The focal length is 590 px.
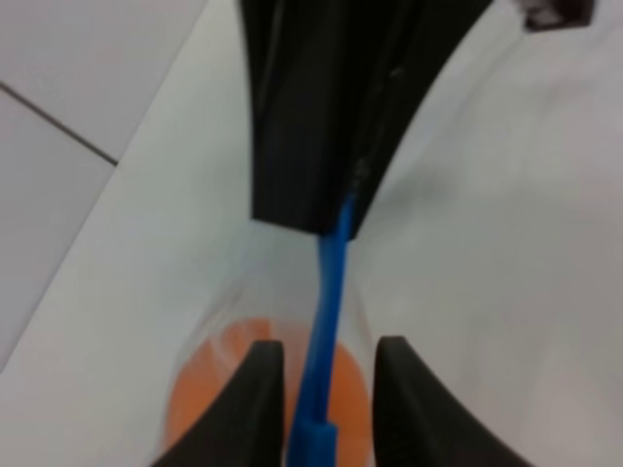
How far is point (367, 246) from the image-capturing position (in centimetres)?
29.5

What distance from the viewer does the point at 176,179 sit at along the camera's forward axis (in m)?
0.410

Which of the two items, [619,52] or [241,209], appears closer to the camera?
[619,52]

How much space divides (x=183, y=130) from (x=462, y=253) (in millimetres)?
247

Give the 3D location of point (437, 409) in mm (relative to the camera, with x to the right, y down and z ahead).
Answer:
(18, 26, 86)

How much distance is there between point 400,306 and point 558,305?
6.8cm

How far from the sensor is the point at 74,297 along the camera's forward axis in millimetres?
428

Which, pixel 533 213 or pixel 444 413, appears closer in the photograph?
pixel 444 413

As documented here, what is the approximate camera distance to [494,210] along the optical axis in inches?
10.26

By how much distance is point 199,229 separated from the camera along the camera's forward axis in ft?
1.224

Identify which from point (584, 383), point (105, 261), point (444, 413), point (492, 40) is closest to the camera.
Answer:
point (444, 413)

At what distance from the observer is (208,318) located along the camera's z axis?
331 mm

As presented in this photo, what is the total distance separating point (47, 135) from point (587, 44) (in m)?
0.338

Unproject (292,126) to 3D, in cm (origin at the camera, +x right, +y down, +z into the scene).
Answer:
(-0.3, -1.9, 10.7)

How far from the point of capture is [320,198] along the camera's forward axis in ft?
0.356

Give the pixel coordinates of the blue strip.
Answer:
(331, 263)

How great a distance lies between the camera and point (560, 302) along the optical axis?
0.229m

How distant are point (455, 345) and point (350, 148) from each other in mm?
165
